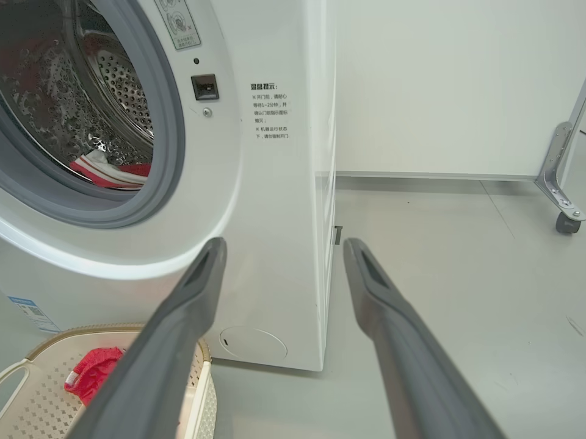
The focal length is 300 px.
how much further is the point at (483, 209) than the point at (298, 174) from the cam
About 58.2cm.
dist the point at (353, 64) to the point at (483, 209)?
Estimated: 51.8cm.
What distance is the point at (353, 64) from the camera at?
The point at (353, 64) sits about 73.0cm away.
